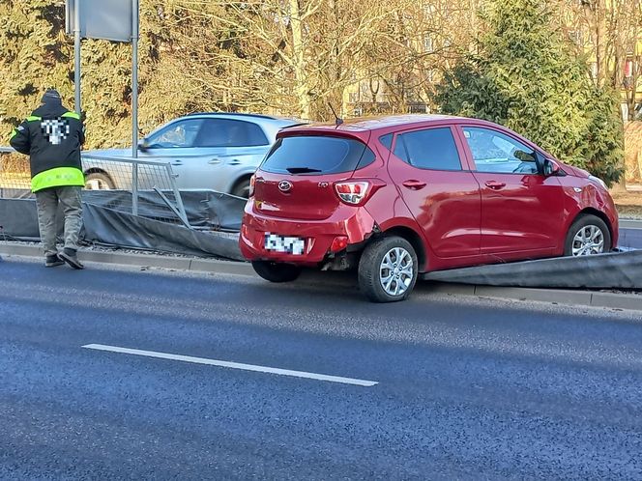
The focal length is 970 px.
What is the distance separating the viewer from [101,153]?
15125 mm

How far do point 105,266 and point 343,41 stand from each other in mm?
15178

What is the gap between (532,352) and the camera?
7266mm

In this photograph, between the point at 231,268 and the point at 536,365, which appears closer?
the point at 536,365

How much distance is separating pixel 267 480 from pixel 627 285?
18.6 feet

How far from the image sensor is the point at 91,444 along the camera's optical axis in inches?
198

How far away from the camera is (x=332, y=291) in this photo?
1005cm

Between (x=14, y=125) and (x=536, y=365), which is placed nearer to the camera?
(x=536, y=365)

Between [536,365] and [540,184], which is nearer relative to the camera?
[536,365]

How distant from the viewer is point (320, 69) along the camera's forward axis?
25922mm

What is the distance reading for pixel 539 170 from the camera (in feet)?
33.4

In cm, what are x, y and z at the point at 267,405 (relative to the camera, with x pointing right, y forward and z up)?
(-32, 577, -98)

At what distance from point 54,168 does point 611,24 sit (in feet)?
69.7

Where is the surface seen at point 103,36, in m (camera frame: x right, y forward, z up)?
(-2.87, 12.85, 2.70)

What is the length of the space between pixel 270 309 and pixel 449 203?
205cm

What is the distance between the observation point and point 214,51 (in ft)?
103

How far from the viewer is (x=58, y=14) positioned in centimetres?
4019

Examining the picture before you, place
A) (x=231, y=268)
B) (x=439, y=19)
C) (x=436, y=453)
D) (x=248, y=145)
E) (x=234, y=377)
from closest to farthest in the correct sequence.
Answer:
(x=436, y=453)
(x=234, y=377)
(x=231, y=268)
(x=248, y=145)
(x=439, y=19)

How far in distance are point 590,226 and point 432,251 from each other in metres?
2.17

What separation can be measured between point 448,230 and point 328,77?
1795 centimetres

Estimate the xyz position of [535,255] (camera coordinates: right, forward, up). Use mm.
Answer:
(2255, 10250, -158)

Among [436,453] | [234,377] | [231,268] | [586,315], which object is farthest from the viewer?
[231,268]

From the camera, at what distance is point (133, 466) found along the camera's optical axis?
4.73 meters
